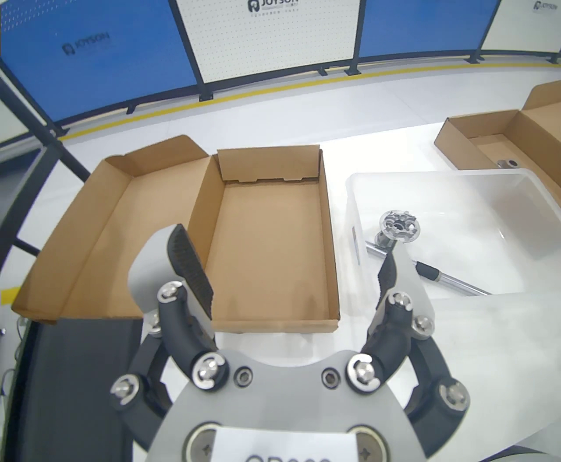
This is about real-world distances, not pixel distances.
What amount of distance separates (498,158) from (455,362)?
1.509ft

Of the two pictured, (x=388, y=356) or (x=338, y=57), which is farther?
(x=338, y=57)

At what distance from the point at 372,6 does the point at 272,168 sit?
207.1 centimetres

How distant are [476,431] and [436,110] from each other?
1.927 metres

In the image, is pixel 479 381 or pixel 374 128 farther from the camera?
pixel 374 128

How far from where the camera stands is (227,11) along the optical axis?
1321 mm

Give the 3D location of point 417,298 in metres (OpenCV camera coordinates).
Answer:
(0.058, 0.028, 0.086)

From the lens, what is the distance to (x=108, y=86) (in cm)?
147.4

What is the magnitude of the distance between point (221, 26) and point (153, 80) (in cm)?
64.1

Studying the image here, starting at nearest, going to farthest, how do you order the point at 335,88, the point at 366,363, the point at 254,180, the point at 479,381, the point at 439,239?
the point at 366,363 → the point at 479,381 → the point at 439,239 → the point at 254,180 → the point at 335,88

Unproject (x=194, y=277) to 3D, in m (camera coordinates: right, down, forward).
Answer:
(-0.042, 0.022, 0.103)

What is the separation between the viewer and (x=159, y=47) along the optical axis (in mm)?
1379

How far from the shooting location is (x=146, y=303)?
0.286ft

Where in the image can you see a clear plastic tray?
(438, 176)

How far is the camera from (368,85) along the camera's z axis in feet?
5.526

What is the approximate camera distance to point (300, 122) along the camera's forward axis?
148.4 centimetres

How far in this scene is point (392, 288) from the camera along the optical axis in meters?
0.090

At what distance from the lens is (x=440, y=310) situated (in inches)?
11.38
